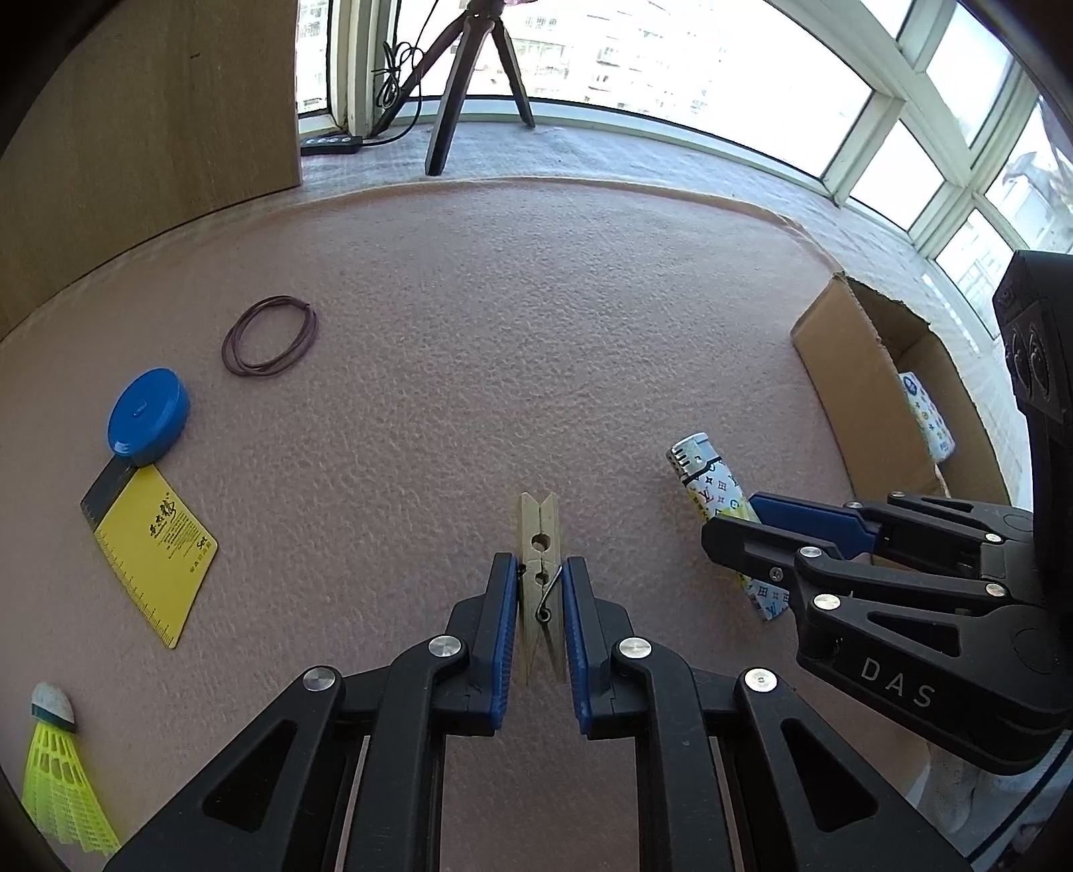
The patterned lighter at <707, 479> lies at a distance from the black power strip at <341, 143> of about 0.415 m.
